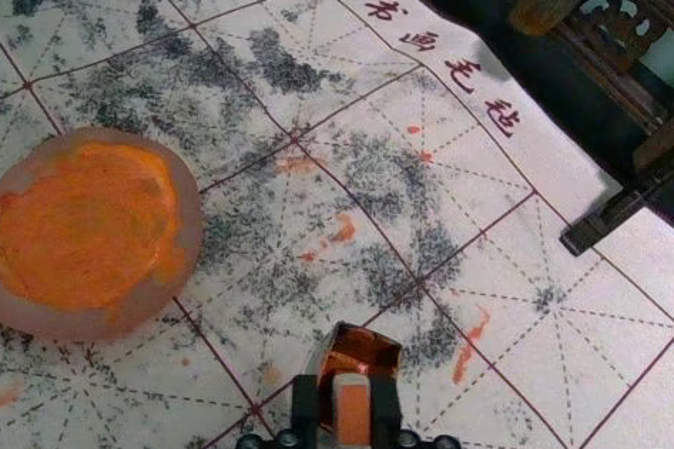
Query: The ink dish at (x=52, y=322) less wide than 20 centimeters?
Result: Yes
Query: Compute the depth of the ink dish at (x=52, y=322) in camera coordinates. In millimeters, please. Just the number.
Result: 217
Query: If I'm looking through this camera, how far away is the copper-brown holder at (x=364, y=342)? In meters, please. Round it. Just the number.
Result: 0.21
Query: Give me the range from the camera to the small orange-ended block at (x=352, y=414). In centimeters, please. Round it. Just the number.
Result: 15
